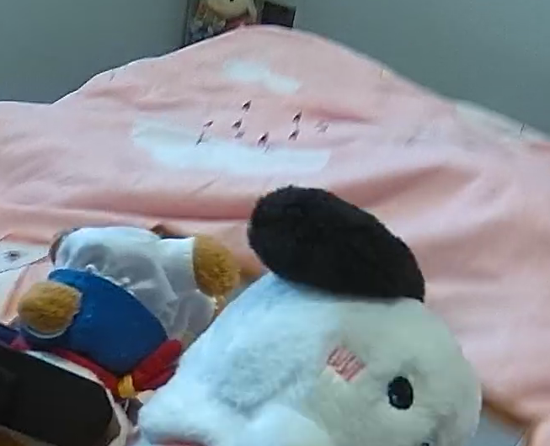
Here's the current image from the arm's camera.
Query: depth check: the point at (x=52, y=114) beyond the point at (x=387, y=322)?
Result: yep
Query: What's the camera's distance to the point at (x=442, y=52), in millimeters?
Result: 1968
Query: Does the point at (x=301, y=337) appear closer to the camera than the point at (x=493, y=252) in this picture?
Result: yep
